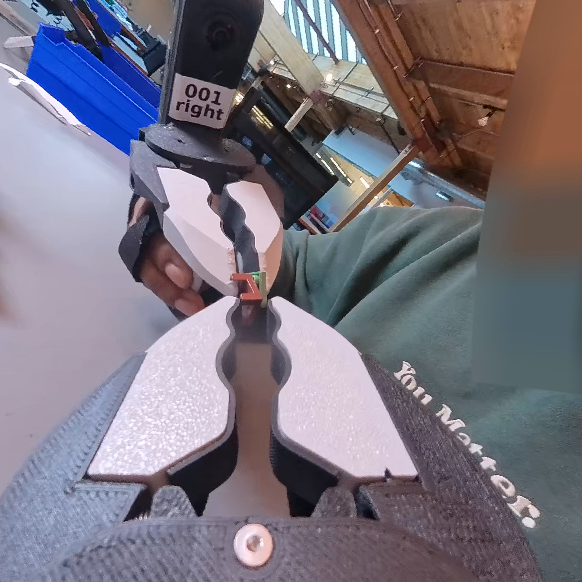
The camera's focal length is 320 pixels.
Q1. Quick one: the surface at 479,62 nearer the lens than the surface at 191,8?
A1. nope

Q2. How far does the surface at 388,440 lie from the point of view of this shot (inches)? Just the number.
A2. 2.8

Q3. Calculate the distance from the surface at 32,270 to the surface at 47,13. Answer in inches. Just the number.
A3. 119.9

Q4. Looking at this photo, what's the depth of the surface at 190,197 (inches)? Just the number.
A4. 6.7

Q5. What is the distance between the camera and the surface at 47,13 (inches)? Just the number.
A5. 85.9

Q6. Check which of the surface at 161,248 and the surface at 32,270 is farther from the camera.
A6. surface at 32,270

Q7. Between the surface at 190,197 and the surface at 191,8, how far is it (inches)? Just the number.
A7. 3.7

